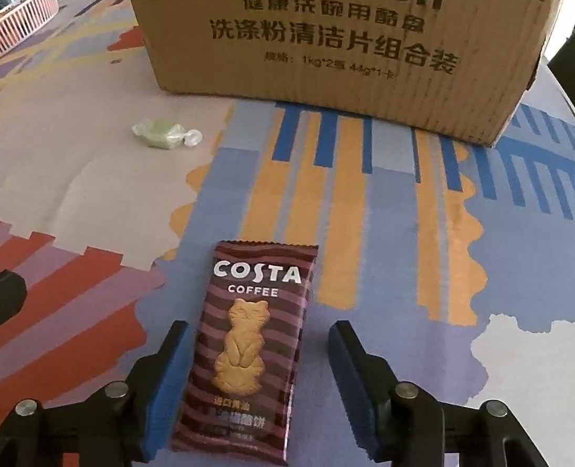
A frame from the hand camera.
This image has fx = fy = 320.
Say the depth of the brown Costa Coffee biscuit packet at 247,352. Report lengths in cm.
11.5 cm.
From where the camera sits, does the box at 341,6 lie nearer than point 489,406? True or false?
False.
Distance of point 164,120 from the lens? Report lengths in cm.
18.2 cm.
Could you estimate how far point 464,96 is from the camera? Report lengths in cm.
15.0 cm.
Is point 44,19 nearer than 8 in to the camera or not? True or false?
False.
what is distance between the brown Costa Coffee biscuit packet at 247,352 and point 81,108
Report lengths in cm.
23.7 cm.
